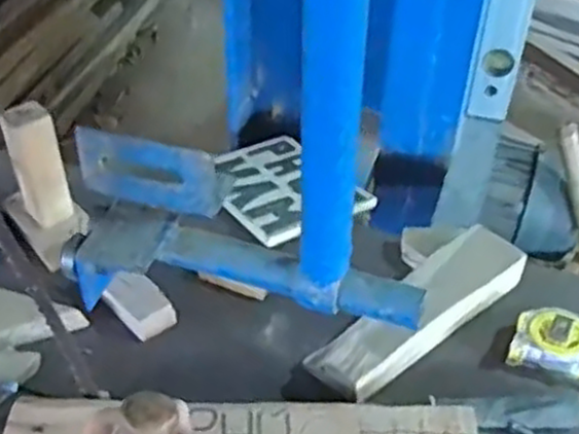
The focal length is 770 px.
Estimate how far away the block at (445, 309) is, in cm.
73.9
